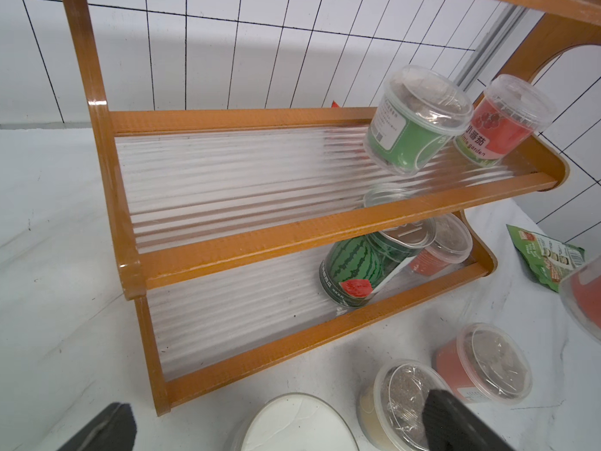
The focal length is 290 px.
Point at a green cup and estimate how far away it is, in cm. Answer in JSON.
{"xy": [415, 118], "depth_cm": 22.1}
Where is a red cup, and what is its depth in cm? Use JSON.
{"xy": [505, 123], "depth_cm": 28.5}
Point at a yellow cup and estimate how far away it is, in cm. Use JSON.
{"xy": [398, 412], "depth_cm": 25.4}
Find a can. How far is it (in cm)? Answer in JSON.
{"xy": [357, 270], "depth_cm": 29.5}
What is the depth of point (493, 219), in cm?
54.7
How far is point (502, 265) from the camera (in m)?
0.48
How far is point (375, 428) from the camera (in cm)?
26.6
